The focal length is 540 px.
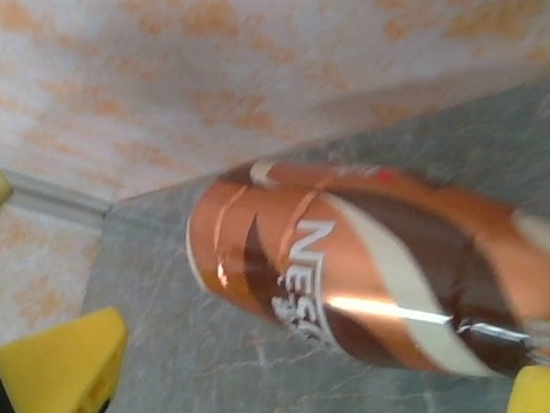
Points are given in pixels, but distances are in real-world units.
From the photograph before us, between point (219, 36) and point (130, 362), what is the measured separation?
276 mm

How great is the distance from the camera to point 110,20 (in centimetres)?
20.8

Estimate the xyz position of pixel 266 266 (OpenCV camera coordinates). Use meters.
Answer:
(-0.003, 0.017, 0.157)

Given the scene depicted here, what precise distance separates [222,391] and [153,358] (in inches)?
4.02

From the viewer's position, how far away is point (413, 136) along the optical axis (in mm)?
210

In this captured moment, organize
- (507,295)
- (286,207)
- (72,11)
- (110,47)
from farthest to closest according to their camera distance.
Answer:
(110,47)
(72,11)
(286,207)
(507,295)

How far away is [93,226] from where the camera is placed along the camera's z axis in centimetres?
65.8

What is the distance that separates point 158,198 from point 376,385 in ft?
0.986

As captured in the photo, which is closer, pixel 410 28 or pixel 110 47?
pixel 410 28

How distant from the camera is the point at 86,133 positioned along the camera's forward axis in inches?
14.72

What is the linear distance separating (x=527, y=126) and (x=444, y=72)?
37mm

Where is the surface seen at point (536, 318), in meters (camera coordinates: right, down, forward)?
(0.051, 0.022, 0.110)

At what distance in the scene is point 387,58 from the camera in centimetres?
19.4

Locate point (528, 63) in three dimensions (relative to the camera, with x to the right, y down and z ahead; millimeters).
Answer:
(80, -45, 174)

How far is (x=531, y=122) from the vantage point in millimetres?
168

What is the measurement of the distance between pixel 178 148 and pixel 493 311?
0.273 metres

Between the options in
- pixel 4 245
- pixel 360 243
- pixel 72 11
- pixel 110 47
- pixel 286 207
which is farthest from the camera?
pixel 4 245

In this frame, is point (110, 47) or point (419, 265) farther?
point (110, 47)

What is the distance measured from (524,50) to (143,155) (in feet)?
0.940

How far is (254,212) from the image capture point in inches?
6.57

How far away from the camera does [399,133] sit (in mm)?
218

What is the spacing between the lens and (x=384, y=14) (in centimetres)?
17.0
